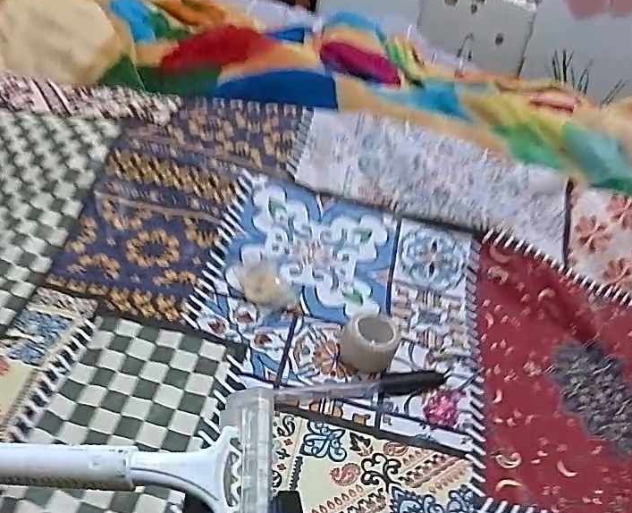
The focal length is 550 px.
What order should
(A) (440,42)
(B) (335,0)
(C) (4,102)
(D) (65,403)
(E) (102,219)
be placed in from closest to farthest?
1. (D) (65,403)
2. (E) (102,219)
3. (C) (4,102)
4. (A) (440,42)
5. (B) (335,0)

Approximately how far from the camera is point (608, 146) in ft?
1.886

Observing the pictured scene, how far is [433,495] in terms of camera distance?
29.2 cm

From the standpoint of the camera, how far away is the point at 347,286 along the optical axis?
1.355 feet

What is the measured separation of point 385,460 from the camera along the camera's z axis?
0.305 metres

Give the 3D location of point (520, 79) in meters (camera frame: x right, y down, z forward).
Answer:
(0.410, -0.366, 1.010)

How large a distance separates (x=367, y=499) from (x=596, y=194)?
1.313 feet

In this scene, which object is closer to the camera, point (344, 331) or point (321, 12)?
point (344, 331)

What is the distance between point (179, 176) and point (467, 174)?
0.851 ft

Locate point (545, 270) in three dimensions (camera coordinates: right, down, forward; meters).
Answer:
(0.203, 0.004, 0.456)

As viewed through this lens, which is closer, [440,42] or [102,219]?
[102,219]

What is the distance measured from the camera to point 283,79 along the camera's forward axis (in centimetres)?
55.9

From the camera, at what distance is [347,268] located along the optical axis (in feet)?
1.438

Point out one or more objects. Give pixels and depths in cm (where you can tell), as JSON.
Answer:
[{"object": "white disposable razor", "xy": [30, 463], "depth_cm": 10.4}, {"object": "small clear wrapper", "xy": [267, 284]}, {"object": "tape roll", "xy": [372, 340], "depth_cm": 36.9}, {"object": "pen", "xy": [379, 387], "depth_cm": 34.4}]

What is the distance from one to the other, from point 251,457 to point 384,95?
0.487 m

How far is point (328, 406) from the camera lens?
0.328m

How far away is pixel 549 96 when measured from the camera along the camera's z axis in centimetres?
92.4

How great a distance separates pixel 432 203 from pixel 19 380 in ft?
1.182
